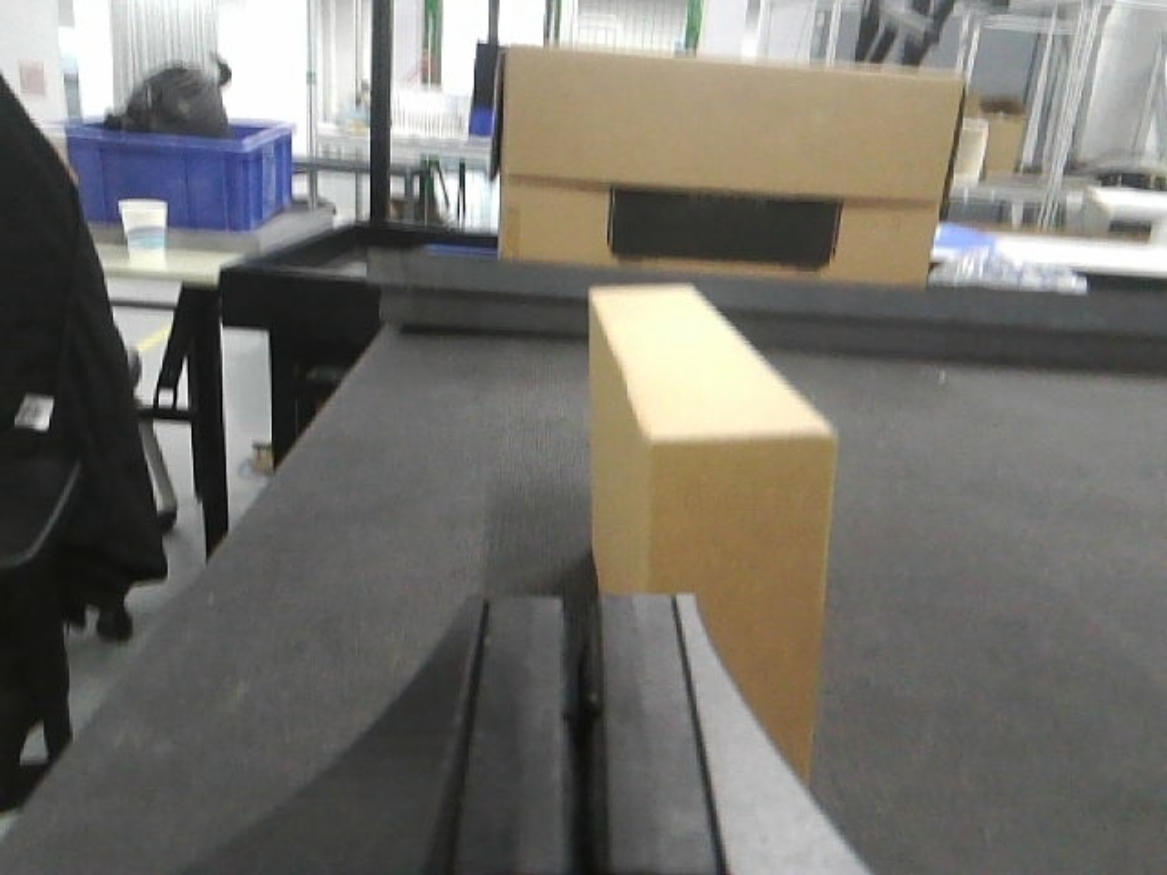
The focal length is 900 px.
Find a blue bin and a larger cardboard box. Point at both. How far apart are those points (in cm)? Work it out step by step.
Blue bin: pixel (216, 183), depth: about 153.2 cm
Larger cardboard box: pixel (775, 144), depth: about 92.6 cm
Difference in the image plane: about 81.0 cm
Depth difference = 153.2 - 92.6 = 60.6 cm
Distance = sqrt(difference in the image plane^2 + depth difference^2) = sqrt(81.0^2 + 60.6^2) = 101.2 cm
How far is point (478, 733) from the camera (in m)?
0.089
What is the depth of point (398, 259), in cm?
92.2
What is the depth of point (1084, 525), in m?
0.583
